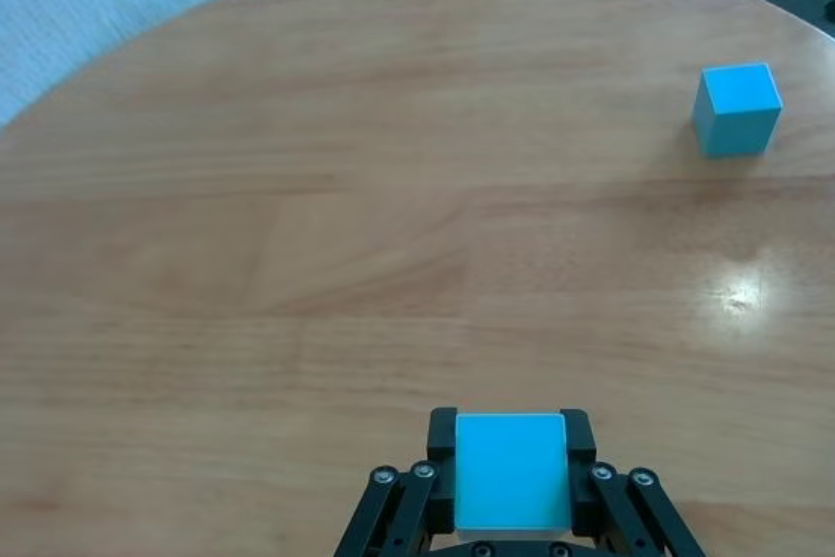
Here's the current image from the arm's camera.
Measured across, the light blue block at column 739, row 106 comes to 0.041 m.
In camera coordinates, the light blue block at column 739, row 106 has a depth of 0.268 m.
